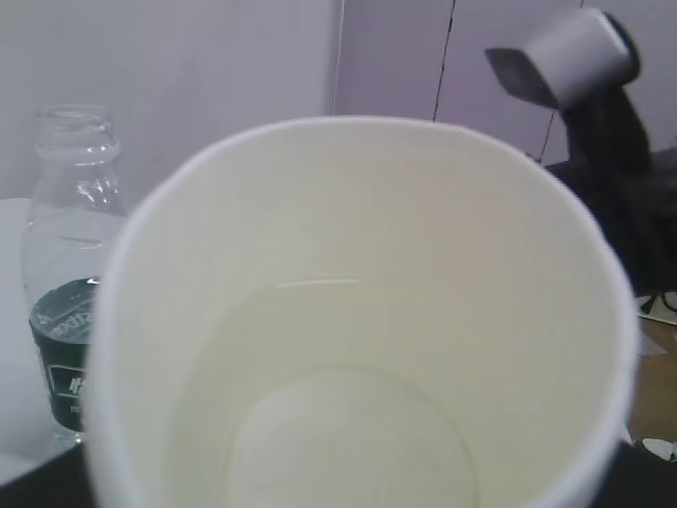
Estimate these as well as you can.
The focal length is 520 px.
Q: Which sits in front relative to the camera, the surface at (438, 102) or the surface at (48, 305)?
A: the surface at (48, 305)
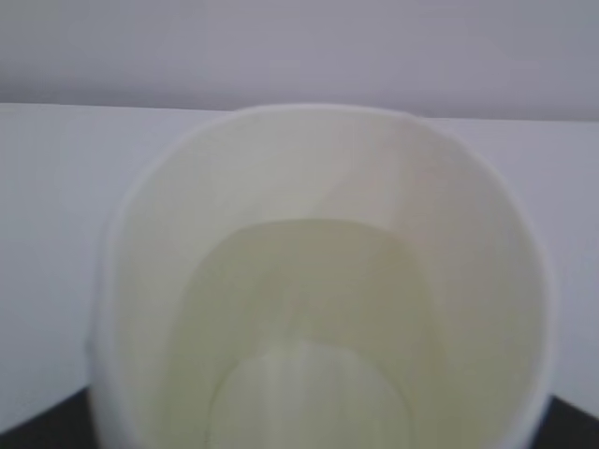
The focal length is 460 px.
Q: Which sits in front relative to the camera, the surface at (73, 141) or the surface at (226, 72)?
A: the surface at (73, 141)
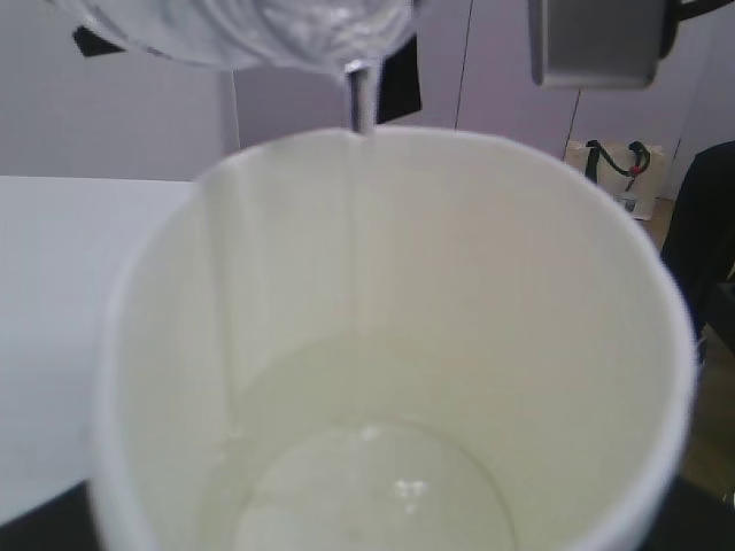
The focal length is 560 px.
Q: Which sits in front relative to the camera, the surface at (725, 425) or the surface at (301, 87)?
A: the surface at (725, 425)
